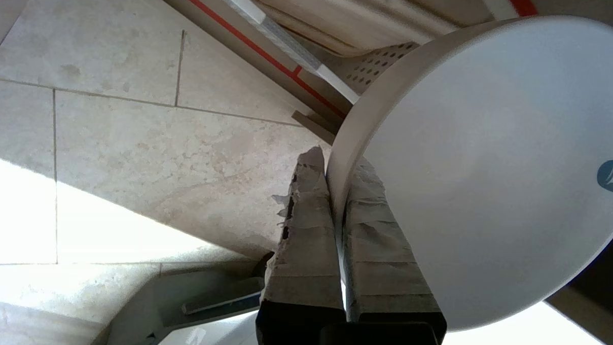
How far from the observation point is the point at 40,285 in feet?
2.028

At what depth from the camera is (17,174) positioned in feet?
1.783

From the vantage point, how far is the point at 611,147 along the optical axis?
0.390ft

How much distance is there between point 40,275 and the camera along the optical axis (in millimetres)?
611

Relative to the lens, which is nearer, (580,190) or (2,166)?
(580,190)

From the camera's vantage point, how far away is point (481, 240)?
14.5 centimetres

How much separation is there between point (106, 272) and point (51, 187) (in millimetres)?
200

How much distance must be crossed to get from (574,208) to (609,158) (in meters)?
0.023

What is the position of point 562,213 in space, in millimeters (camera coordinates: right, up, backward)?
(106, -17, -134)

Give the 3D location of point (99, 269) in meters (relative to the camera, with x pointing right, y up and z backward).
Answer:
(-0.416, -0.194, -0.646)

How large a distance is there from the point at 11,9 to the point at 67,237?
387mm

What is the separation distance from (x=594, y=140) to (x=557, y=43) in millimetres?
50

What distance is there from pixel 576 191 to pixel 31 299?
843mm

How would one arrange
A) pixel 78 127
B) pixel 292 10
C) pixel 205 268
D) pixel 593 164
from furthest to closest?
pixel 205 268
pixel 78 127
pixel 292 10
pixel 593 164

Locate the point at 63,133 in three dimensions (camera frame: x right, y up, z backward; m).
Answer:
(-0.409, 0.065, -0.544)

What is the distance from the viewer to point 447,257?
14.6cm

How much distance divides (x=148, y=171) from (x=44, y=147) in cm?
16.4

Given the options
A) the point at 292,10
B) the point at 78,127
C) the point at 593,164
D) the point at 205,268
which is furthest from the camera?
the point at 205,268

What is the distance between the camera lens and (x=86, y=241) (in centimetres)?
62.0

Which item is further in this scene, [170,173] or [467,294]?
[170,173]

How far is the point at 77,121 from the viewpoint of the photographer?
1.788ft

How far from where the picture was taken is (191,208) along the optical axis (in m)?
0.667

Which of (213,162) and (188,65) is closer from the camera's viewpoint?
(188,65)
